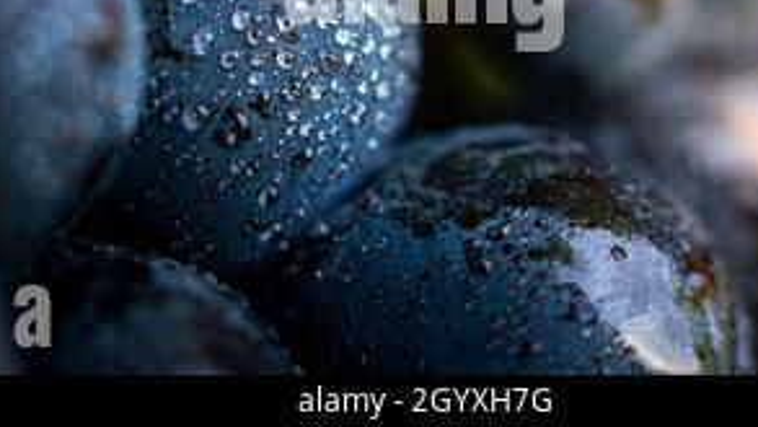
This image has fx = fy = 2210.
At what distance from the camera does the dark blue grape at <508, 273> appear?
The camera is 72 mm from the dark blue grape at <508, 273>.
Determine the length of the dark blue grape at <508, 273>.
About 15 mm.
